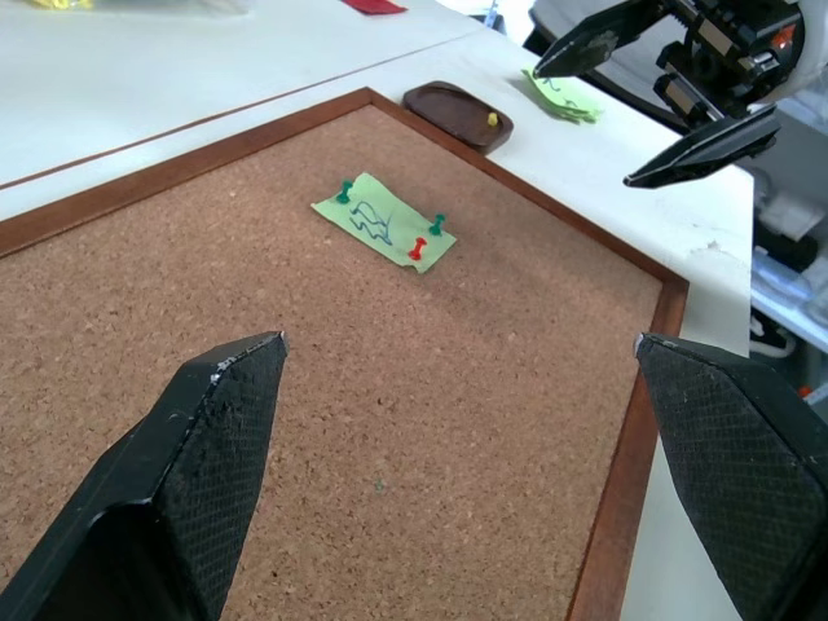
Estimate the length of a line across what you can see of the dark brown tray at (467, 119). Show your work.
Actual span ≈ 9.6 cm
Edges: (415, 88), (505, 141)
Apparent span = √((505 − 415)² + (141 − 88)²) = 104 px
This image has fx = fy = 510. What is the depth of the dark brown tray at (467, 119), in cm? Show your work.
Depth = focal length × actual span / apparent span = 510 × 9.6 / 104 = 47.1 cm
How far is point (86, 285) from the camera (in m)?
0.209
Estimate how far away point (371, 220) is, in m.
0.298
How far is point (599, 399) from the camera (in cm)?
26.6
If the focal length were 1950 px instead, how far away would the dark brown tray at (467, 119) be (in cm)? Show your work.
Depth = focal length × actual span / apparent span = 1950 × 9.6 / 104 = 180.0 cm
